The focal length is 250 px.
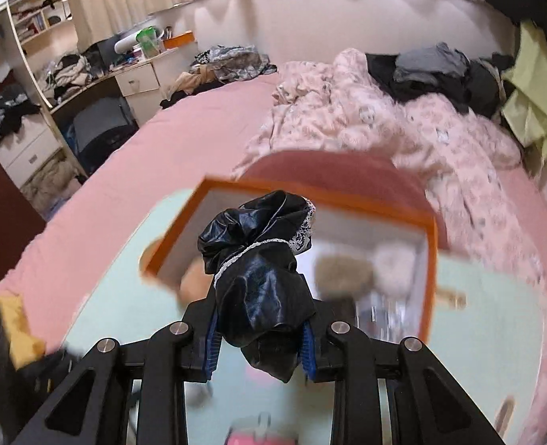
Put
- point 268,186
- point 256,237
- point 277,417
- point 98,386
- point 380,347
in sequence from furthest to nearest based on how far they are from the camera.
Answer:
1. point 268,186
2. point 277,417
3. point 256,237
4. point 380,347
5. point 98,386

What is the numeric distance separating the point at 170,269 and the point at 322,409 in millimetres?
190

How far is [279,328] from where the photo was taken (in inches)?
3.08

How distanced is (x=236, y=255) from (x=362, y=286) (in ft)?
0.451

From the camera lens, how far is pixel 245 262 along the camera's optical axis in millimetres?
94

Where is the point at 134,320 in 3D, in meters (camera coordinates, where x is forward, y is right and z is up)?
(0.226, -0.153, -0.111)

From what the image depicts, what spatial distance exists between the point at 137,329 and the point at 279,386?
6.34 inches

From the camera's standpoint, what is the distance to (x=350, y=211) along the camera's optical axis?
8.65 inches

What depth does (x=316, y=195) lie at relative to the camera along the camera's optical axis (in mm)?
228

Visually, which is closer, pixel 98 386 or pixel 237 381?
pixel 98 386

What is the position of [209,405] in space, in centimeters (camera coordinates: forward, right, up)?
(16.0, -5.2, -15.6)

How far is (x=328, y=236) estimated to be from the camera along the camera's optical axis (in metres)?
0.253

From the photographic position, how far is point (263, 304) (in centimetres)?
8.3

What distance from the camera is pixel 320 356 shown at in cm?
6.7

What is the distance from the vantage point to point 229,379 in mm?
179

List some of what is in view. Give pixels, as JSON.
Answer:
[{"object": "black lace-trimmed cloth", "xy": [258, 266]}]

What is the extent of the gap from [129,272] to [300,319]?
0.267m

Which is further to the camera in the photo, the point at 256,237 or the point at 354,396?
the point at 256,237
